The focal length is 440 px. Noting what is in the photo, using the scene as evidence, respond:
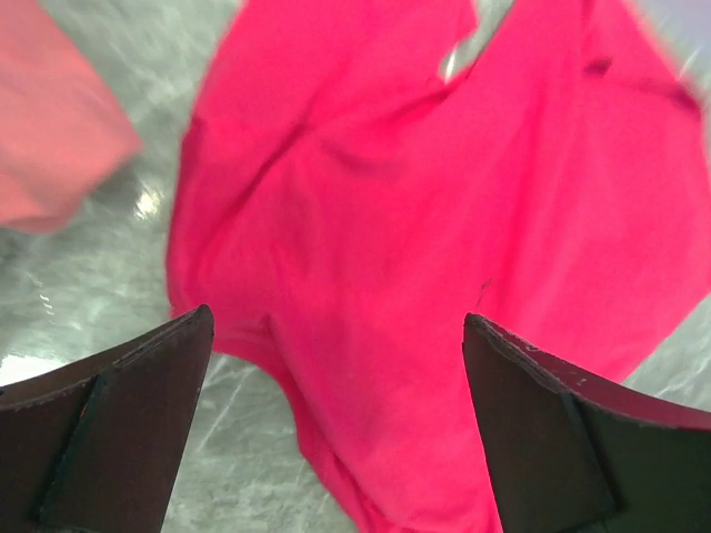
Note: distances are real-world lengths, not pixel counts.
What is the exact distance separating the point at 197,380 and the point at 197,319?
19 millimetres

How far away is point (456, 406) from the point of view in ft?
1.180

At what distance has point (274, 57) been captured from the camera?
0.930 feet

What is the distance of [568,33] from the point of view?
0.387 metres

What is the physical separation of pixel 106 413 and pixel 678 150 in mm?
593

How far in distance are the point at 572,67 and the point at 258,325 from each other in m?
0.361

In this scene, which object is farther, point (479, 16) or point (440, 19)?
point (479, 16)

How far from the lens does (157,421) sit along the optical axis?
0.109 meters

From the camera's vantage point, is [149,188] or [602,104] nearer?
[149,188]

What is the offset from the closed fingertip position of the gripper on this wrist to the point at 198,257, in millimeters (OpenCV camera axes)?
(-89, -25, 117)

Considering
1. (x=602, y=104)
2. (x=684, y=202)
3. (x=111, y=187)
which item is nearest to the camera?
(x=111, y=187)

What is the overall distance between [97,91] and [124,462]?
0.415 ft

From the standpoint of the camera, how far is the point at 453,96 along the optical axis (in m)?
0.342

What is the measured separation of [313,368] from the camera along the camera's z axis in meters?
0.304

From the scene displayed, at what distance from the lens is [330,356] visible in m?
0.309

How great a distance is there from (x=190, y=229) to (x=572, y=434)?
0.236 meters

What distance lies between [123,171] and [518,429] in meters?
0.249

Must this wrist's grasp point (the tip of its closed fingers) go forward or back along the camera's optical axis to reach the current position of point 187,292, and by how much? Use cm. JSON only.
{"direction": "forward", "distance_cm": 11.6}

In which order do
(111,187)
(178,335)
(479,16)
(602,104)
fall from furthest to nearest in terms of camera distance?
(602,104)
(479,16)
(111,187)
(178,335)

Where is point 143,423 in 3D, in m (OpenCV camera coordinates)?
(-0.050, 0.037, 0.102)

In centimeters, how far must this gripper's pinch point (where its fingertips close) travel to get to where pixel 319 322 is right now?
15.8

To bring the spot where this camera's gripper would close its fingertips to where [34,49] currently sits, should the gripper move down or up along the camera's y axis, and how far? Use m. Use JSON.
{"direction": "up", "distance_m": 0.088}

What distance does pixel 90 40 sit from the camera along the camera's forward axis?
0.794 ft

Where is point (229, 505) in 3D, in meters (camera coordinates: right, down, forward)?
(-0.084, 0.159, 0.289)

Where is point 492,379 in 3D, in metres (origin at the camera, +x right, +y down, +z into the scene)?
(0.038, 0.030, 0.118)

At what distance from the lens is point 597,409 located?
0.231 ft
